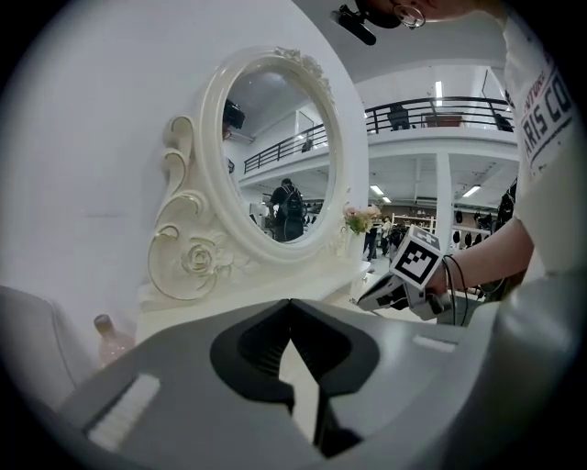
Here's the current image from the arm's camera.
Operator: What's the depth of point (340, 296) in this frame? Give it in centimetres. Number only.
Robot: 45.5
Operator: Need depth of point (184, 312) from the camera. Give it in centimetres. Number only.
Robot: 18.6
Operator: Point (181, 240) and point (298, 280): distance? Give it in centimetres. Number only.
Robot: 30.1
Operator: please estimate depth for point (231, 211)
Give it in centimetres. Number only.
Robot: 23.4
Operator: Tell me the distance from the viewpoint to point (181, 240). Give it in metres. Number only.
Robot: 0.188
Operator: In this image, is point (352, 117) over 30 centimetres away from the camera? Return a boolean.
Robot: True
